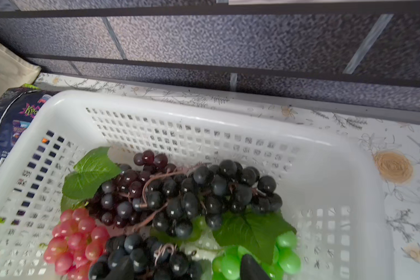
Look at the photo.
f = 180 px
- Gripper-view vertical move to the white basket at column 174, row 108: Up.
- the white basket at column 174, row 108 sideways correction: Left 1 centimetre.
- the white basket at column 174, row 108 depth along approach from the jaw tips: 13 centimetres.
